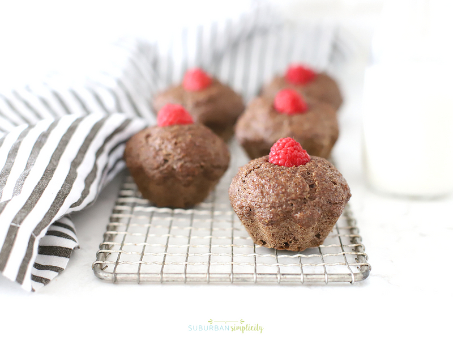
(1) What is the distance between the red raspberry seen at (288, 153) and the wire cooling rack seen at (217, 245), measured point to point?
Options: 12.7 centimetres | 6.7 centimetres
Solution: 6.7 centimetres
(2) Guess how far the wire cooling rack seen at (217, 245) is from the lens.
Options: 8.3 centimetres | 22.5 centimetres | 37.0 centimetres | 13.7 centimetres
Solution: 37.0 centimetres
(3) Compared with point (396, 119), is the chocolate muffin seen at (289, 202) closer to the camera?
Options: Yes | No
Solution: Yes
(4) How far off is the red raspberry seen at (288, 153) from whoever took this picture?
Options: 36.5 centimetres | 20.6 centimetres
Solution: 36.5 centimetres
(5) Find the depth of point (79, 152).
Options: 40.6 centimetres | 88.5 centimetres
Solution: 40.6 centimetres
